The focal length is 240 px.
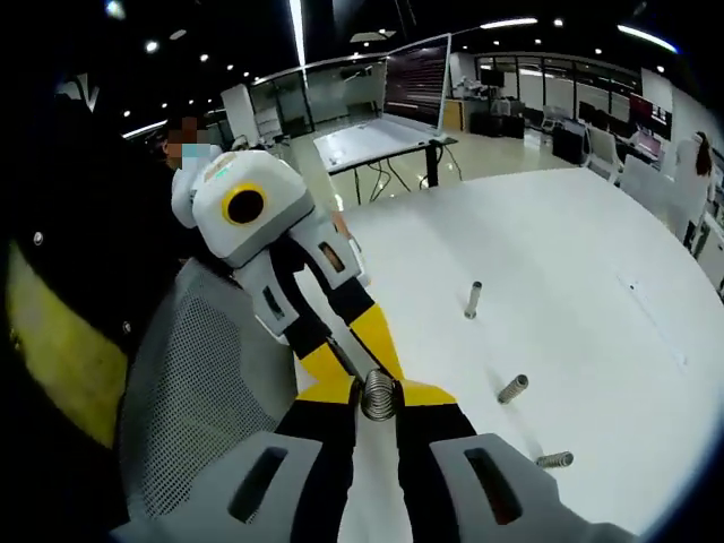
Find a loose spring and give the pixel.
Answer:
(554, 458)

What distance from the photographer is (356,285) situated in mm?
144

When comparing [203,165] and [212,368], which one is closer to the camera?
[203,165]

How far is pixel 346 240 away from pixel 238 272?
0.084 meters

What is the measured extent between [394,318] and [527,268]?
9.38 inches

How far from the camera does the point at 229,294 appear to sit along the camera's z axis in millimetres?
265

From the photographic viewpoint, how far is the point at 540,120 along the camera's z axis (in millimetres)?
3596

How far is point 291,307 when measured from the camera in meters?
0.145

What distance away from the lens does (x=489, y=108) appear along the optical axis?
3589 mm

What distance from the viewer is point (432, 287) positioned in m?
0.344

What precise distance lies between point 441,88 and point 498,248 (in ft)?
1.097

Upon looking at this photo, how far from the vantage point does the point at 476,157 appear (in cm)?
299.4

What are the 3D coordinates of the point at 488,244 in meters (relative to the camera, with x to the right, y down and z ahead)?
(0.208, -0.056, 0.392)

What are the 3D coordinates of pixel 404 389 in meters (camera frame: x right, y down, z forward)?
(0.015, 0.051, 0.099)

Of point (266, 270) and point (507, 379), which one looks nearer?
point (266, 270)

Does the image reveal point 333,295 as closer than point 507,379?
Yes

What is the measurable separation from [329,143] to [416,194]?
0.271 meters

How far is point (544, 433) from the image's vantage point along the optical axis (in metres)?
0.165
